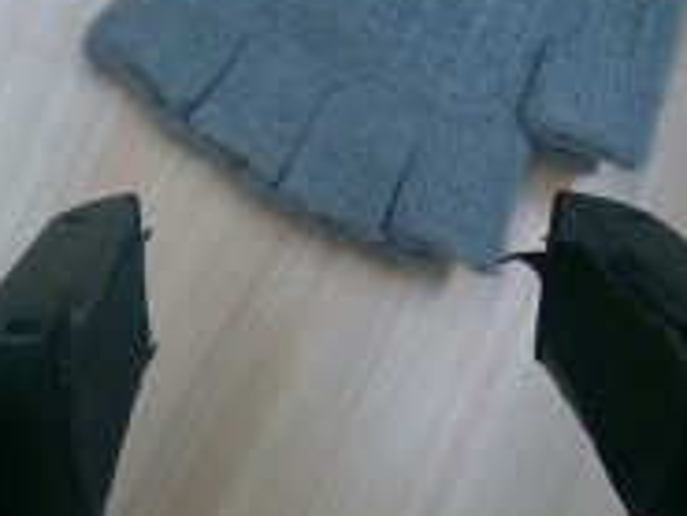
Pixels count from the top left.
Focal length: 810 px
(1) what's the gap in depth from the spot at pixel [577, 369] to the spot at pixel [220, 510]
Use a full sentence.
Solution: Subtracting the depth of the spot at pixel [577, 369] from that of the spot at pixel [220, 510] gives 0.070 m.
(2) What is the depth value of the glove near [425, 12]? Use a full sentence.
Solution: The glove near [425, 12] has a depth from the camera of 0.198 m.
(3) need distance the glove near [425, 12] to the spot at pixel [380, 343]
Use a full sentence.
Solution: A string stretched from the glove near [425, 12] to the spot at pixel [380, 343] would measure 0.081 m.
